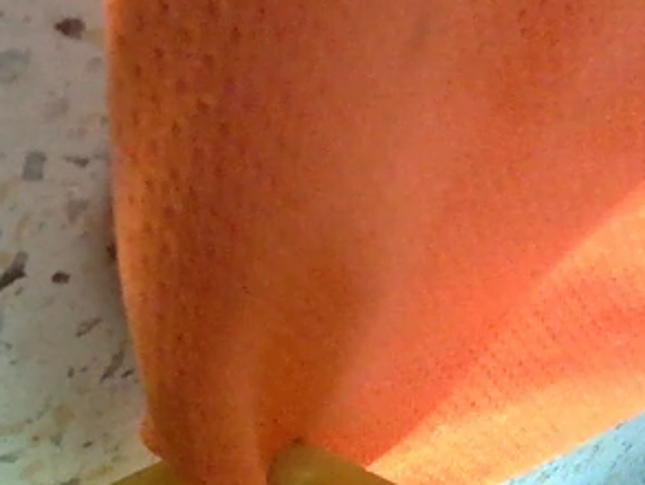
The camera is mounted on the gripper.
[request] Which is further into the scene, the orange cloth at x=485, y=49 or point x=610, y=210?
[reply] point x=610, y=210
[request] How much farther from the viewer is point x=509, y=382 than point x=309, y=252 in centimetres?
[reply] 5.3 cm
[request] How far off is point x=106, y=367 from the orange cloth at x=485, y=49 in centimetres?
[reply] 4.6 cm
[request] Compute the depth of point x=428, y=148 in camera coordinates. Answer in centimetres.
[reply] 8.4 cm
